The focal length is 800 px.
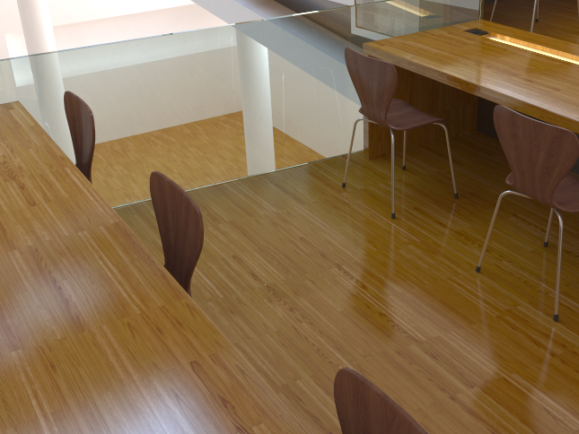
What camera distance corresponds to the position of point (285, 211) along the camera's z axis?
12.1ft

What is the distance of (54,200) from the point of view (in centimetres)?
246

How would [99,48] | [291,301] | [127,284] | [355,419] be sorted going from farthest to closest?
1. [99,48]
2. [291,301]
3. [127,284]
4. [355,419]

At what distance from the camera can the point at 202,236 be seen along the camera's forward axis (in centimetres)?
213

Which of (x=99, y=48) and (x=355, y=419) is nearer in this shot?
(x=355, y=419)

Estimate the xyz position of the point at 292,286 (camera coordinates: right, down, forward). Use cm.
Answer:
(1, 27, 308)

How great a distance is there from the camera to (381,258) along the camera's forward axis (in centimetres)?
324

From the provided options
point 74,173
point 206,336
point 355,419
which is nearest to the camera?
point 355,419

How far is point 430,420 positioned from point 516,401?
0.93 ft

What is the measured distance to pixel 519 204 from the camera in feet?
11.8

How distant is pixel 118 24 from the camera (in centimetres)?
1487

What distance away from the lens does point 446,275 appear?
3091 millimetres

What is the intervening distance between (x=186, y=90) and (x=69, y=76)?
532 mm

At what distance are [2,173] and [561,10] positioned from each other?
4.01 meters

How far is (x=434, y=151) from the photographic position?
4.21 metres

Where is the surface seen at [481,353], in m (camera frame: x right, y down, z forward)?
(0.64, 0.46, 2.64)

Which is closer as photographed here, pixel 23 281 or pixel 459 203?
pixel 23 281

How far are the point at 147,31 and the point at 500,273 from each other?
13.2 m

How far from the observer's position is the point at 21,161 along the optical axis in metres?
2.76

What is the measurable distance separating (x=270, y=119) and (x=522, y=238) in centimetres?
137

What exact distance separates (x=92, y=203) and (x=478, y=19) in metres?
2.63

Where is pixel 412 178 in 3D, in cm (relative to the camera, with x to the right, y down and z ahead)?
(61, -19, 392)
